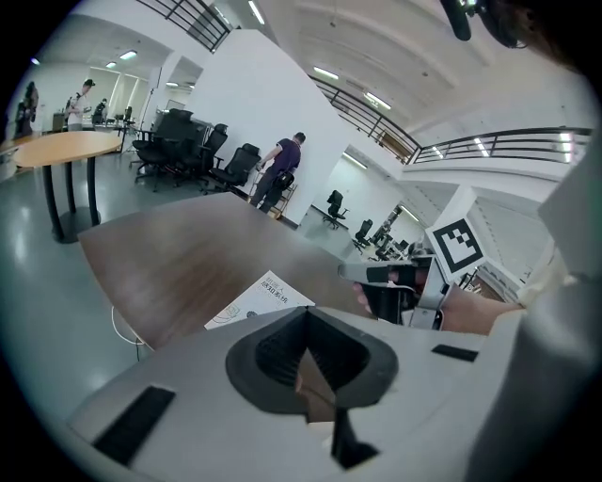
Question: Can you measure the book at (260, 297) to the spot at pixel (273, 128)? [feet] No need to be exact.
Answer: 10 feet

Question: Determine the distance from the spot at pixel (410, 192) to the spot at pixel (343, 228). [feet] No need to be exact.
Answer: 10 feet

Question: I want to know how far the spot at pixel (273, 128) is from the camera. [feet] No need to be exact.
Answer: 7 feet

